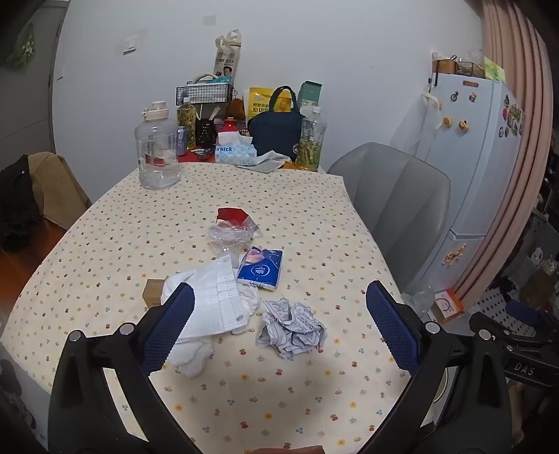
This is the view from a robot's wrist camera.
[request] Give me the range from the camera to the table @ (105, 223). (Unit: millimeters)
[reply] Estimated at 344 mm.
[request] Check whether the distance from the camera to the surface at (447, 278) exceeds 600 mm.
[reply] Yes
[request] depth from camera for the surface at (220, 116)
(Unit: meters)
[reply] That's 0.898 m.
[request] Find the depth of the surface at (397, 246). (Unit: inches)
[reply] 24.5 in.
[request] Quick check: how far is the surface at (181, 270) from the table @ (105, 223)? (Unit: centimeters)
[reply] roughly 23.8 cm
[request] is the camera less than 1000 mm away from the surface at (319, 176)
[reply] Yes
